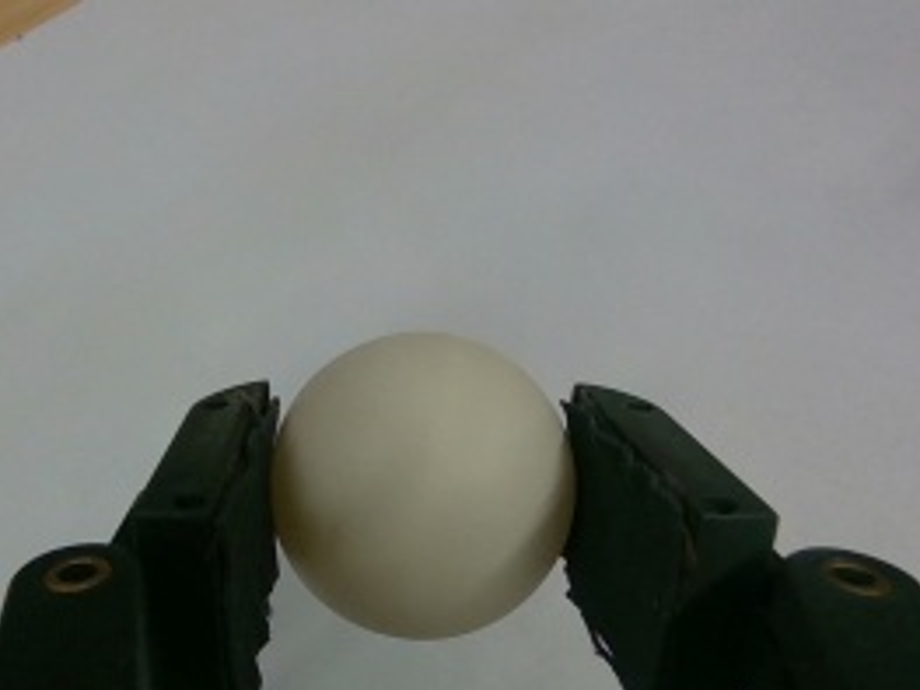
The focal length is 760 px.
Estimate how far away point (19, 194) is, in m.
0.271
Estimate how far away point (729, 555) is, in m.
0.071
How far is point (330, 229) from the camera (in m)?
0.259
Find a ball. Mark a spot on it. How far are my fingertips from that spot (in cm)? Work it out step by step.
Where the fingertips would meet: pixel (414, 471), depth ≈ 11.4 cm
Ball: pixel (425, 474), depth ≈ 7.9 cm
Forward = object depth − fingertip depth = 7.9 − 11.4 = -3.5 cm
Right of the fingertips ≈ -0.2 cm
Down from the fingertips ≈ -0.2 cm
Straight-line distance = √(forward² + right² + down²) = √((-3.5)² + (-0.2)² + (-0.2)²) = 3.5 cm
